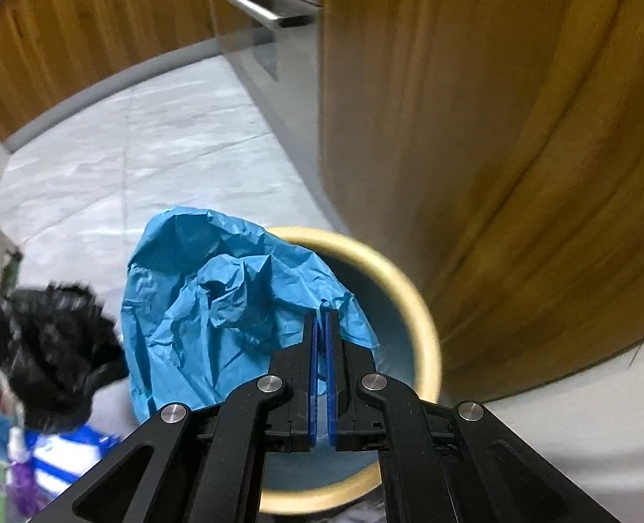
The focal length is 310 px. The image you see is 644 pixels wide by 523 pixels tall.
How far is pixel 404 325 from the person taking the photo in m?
0.274

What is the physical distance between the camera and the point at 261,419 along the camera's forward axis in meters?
0.067

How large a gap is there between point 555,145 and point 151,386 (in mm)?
249

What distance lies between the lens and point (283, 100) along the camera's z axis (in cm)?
57.1

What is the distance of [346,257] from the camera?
299 mm

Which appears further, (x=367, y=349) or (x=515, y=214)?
(x=515, y=214)

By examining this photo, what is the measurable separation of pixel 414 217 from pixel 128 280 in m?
0.268

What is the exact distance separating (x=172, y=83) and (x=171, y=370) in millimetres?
1303

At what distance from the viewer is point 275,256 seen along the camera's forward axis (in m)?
0.135

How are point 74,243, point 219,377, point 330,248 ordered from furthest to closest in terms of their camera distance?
1. point 74,243
2. point 330,248
3. point 219,377

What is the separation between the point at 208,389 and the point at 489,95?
0.758 ft

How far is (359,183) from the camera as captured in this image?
407 mm

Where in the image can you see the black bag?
[55,342]

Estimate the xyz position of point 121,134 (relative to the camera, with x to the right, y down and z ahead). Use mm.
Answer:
(-697, -429, 844)

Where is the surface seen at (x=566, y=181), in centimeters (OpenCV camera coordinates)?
(14.2, -4.4, 13.4)

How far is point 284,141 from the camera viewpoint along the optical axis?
2.310ft

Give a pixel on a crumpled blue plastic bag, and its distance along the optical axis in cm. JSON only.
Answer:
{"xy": [221, 312], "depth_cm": 12.2}

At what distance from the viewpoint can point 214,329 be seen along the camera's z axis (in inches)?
5.01

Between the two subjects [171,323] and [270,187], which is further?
[270,187]

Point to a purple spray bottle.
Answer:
(20, 468)
